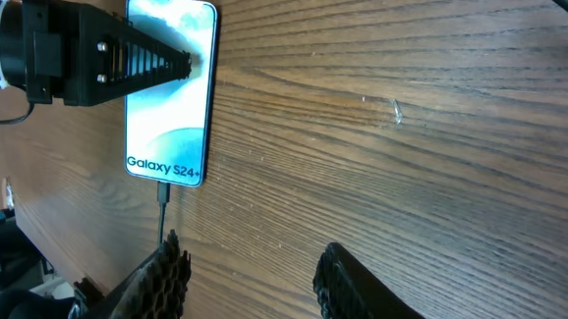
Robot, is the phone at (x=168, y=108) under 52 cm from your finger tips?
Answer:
yes
